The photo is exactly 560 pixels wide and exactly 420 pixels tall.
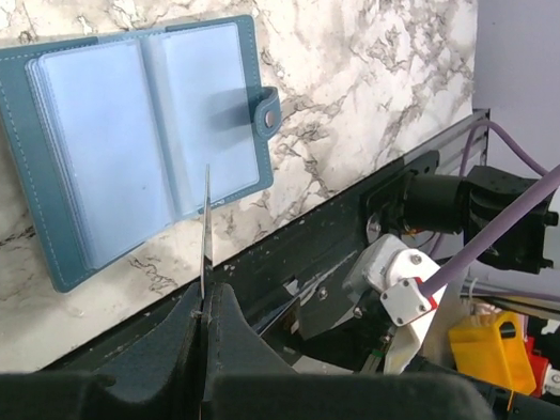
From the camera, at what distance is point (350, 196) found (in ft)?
1.456

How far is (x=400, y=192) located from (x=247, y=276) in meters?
0.243

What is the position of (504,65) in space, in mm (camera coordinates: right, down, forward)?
(321, -206, 712)

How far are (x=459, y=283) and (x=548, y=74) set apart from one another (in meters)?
0.334

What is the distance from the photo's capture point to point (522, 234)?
1.436 feet

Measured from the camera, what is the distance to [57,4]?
0.195 meters

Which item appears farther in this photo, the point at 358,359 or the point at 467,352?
the point at 467,352

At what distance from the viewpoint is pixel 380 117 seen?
0.472m

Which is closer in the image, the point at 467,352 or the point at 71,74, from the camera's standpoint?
the point at 71,74

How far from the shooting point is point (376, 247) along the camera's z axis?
27.3 centimetres

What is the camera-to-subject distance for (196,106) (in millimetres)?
251

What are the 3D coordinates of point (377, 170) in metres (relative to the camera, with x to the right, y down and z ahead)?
(0.097, -0.039, 0.483)

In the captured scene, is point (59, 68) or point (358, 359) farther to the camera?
point (358, 359)

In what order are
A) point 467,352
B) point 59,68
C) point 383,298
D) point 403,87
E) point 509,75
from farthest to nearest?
point 467,352 → point 509,75 → point 403,87 → point 383,298 → point 59,68

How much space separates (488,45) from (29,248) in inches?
27.88

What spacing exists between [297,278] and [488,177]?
22.2 centimetres

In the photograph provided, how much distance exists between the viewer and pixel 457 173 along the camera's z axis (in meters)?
0.688

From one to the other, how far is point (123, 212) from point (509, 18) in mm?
666

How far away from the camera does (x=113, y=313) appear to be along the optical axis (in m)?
0.239

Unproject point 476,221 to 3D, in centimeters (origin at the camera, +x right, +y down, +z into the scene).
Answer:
(18.4, 1.2, 45.9)

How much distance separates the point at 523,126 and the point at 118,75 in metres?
0.677

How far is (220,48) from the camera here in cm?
25.8

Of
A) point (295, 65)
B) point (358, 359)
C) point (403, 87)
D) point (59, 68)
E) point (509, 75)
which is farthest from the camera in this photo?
point (509, 75)
